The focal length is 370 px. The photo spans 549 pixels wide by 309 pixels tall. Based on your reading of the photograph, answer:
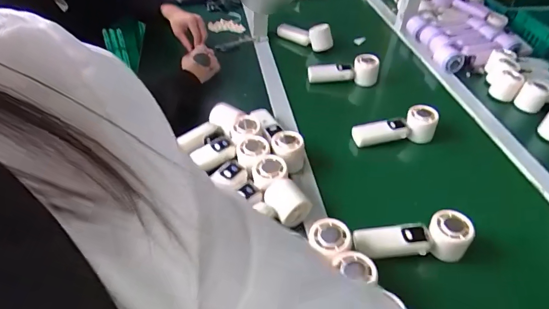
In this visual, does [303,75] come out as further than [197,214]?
Yes

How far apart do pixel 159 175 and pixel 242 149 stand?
0.47 meters

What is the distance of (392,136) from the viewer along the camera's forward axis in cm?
72.9

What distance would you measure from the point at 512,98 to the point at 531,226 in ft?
1.16

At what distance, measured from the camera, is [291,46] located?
3.557 ft

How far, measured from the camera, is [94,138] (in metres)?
0.15

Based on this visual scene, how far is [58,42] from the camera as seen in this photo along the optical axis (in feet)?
0.50

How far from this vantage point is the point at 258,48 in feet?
3.55

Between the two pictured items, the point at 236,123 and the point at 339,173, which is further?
the point at 339,173

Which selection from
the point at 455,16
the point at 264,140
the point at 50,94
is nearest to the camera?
the point at 50,94

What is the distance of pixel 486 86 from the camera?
0.91 metres

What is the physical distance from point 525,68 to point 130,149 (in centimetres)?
102.9

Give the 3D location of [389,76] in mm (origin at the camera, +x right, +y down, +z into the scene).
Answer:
(341, -233, 1099)

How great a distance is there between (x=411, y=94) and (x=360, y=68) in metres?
0.25

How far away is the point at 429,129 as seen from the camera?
72.4 cm

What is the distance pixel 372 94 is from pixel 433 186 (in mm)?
308

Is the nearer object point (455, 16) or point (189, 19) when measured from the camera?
point (189, 19)

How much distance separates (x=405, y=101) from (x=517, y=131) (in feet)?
0.93

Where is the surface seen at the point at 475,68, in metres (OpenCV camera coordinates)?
(0.528, -0.226, 0.970)

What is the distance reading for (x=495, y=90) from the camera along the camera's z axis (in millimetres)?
890

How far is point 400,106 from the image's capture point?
41.42 inches

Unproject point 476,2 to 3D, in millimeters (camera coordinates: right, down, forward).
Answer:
(649, -487, 1188)

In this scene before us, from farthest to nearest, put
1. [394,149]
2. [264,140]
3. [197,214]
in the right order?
[394,149]
[264,140]
[197,214]
